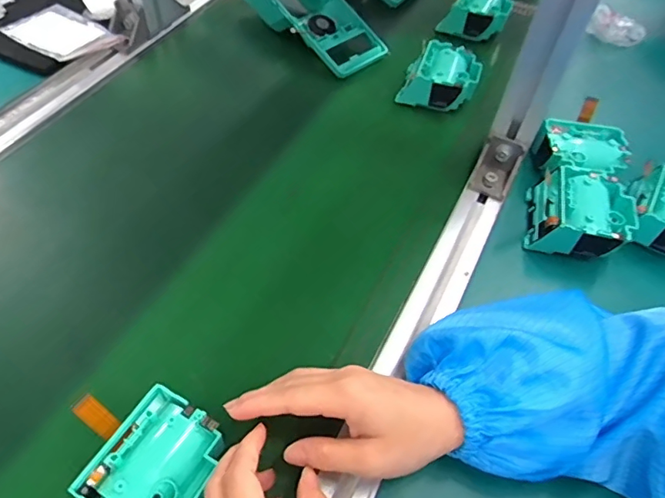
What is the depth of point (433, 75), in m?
0.54
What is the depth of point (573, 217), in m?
0.43
